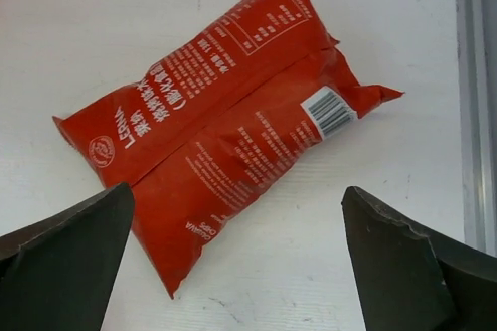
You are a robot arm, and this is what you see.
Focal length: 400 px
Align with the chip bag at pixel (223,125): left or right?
Left
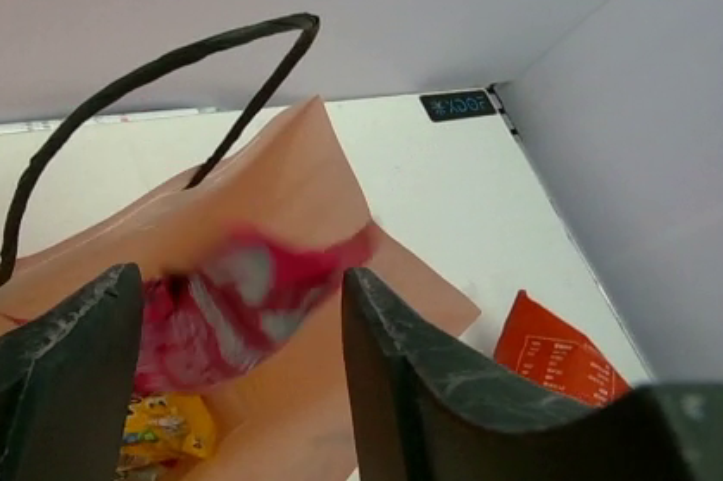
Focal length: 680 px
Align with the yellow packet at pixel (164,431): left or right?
Left
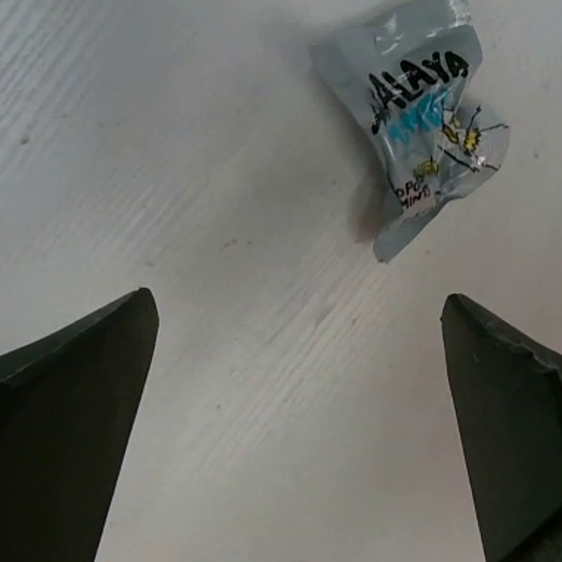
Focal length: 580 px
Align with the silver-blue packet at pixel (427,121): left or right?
Right
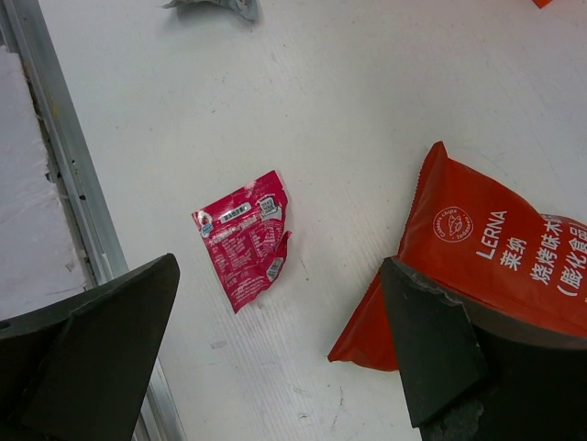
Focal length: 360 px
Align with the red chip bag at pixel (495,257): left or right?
Right
